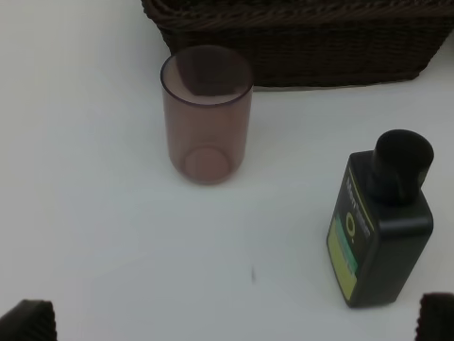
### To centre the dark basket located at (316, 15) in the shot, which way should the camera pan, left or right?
right

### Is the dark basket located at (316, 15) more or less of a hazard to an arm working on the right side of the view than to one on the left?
more

